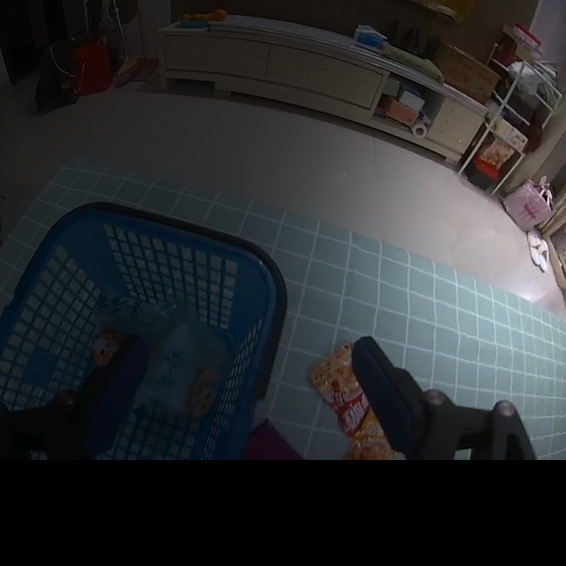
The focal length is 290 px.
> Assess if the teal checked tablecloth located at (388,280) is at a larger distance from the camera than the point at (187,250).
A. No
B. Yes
B. Yes
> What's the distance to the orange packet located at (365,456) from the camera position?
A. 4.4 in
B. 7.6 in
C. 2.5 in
B. 7.6 in
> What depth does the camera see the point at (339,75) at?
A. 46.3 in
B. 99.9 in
A. 46.3 in
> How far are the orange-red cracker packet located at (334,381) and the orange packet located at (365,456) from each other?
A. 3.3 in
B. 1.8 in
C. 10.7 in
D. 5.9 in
A. 3.3 in
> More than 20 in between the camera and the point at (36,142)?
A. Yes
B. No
A. Yes
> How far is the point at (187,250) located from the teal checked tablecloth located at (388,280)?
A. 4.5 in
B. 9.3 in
B. 9.3 in
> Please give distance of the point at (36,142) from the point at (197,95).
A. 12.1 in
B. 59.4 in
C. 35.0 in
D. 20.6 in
C. 35.0 in
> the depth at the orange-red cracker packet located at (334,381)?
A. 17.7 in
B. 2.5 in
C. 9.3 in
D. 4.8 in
C. 9.3 in
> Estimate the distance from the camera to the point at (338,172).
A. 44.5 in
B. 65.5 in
A. 44.5 in
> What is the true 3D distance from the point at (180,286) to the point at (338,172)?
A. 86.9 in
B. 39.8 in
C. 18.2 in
B. 39.8 in
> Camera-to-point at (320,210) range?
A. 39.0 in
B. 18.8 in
A. 39.0 in
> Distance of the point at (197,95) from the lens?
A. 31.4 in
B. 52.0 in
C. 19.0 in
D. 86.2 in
B. 52.0 in
